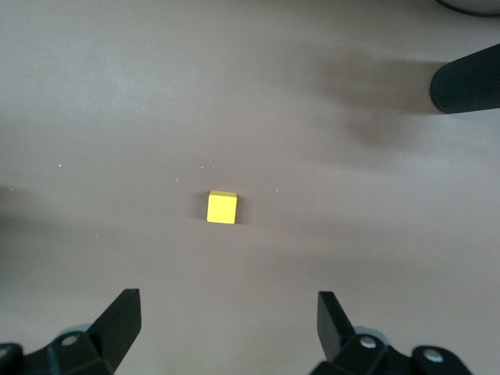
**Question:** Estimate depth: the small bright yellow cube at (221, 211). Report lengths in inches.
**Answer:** Depth: 21.6 in.

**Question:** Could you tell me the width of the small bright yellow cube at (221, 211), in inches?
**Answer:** Close to 1.9 in.

